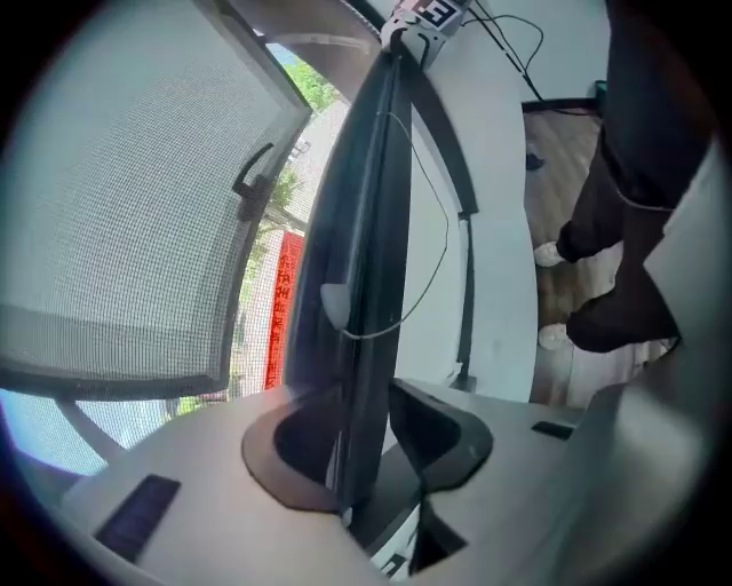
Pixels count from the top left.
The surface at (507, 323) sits 0.69 meters from the camera.
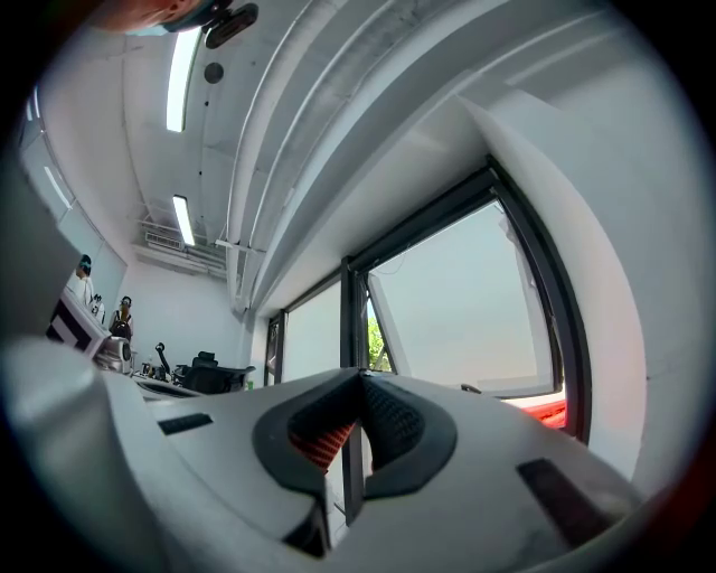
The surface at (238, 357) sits 3.02 meters from the camera.
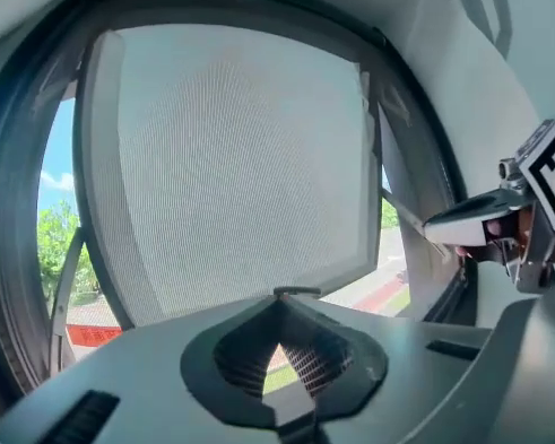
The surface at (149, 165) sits 0.29 meters from the camera.
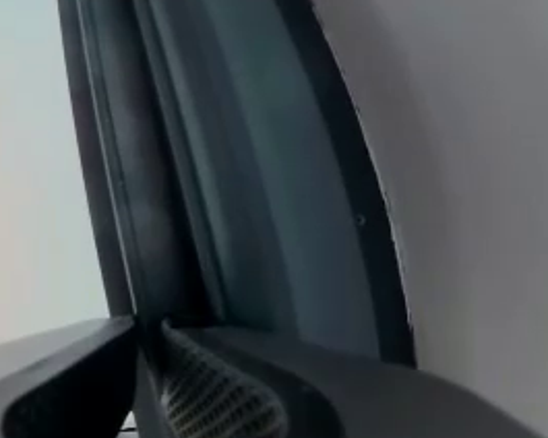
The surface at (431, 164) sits 0.18 meters from the camera.
